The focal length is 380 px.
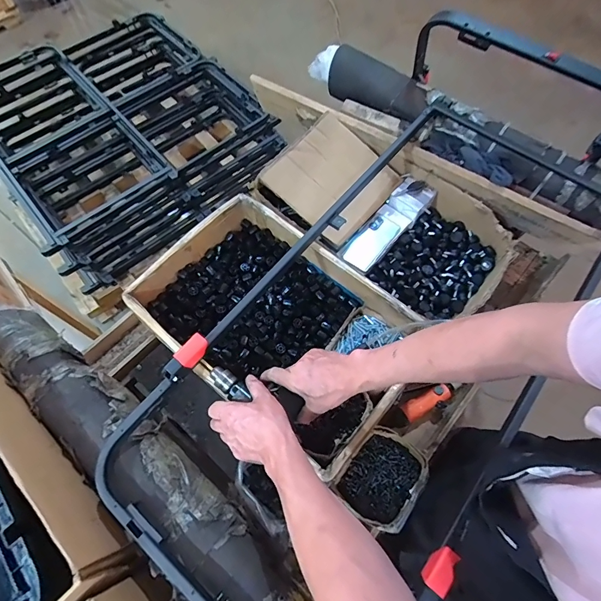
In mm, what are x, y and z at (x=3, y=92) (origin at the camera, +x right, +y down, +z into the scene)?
(-1414, -988, 1793)

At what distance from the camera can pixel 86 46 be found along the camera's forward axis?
6.395ft

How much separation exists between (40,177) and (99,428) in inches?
59.03

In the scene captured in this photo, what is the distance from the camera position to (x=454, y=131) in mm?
942

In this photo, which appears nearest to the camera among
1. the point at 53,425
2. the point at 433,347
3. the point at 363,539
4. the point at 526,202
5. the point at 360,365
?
the point at 363,539

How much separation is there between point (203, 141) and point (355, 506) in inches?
75.55

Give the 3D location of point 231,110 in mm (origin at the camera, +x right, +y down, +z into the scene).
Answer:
(-359, -990, 1963)

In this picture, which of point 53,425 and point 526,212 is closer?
point 53,425

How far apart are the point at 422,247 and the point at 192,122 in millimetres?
1616

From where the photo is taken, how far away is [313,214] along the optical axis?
904 mm

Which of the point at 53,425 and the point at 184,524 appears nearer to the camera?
the point at 184,524

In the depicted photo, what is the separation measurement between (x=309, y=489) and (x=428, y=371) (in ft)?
0.713

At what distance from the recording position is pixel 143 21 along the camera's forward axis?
81.04 inches

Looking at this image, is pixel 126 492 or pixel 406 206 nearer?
pixel 126 492

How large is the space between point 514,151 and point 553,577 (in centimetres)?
83.3

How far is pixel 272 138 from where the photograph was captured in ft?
5.843

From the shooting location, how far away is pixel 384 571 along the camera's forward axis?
0.396 meters

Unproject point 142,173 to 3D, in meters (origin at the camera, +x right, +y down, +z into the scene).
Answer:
(-0.827, -0.667, 1.973)

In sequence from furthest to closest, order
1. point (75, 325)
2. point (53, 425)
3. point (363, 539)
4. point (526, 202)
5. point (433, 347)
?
point (75, 325), point (526, 202), point (53, 425), point (433, 347), point (363, 539)

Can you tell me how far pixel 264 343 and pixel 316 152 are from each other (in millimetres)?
488

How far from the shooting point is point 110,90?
2.086 metres

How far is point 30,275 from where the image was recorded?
5.934ft

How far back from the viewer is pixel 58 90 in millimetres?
1958
